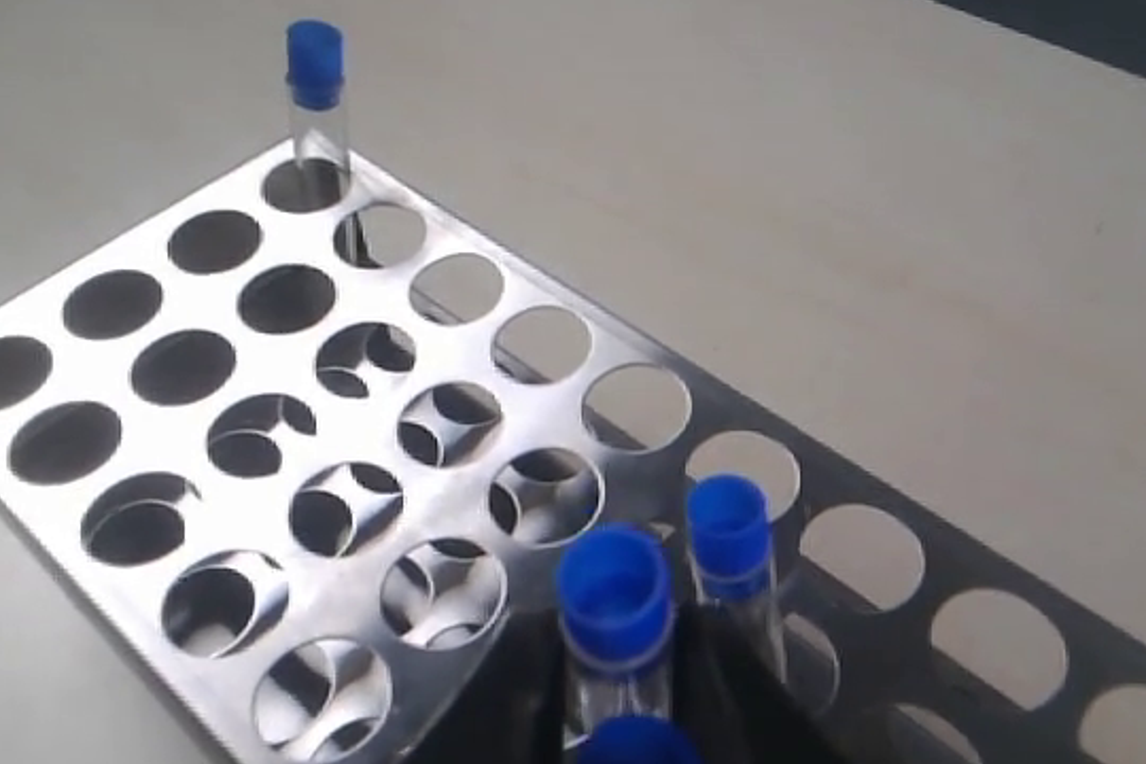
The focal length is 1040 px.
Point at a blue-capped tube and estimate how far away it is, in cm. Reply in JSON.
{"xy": [724, 508], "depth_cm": 15.0}
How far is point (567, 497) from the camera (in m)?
0.20
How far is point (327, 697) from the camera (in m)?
0.18
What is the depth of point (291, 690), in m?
0.18
